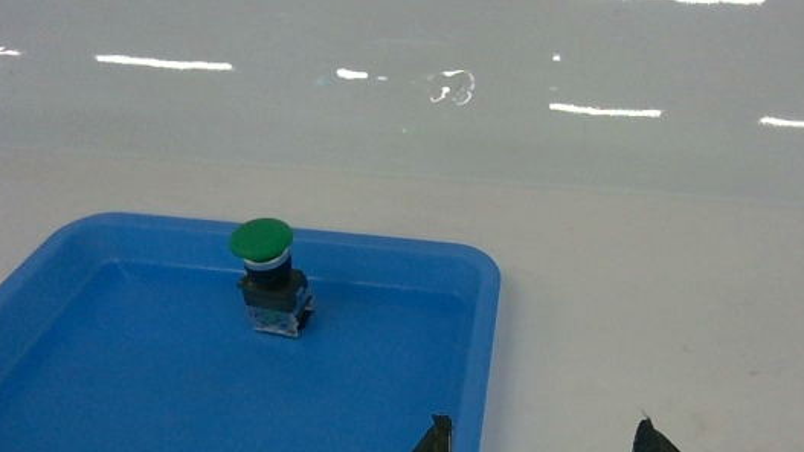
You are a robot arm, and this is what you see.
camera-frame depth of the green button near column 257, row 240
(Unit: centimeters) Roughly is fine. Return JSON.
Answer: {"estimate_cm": 38}
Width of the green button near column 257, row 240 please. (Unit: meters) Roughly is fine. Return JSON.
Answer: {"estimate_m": 0.04}
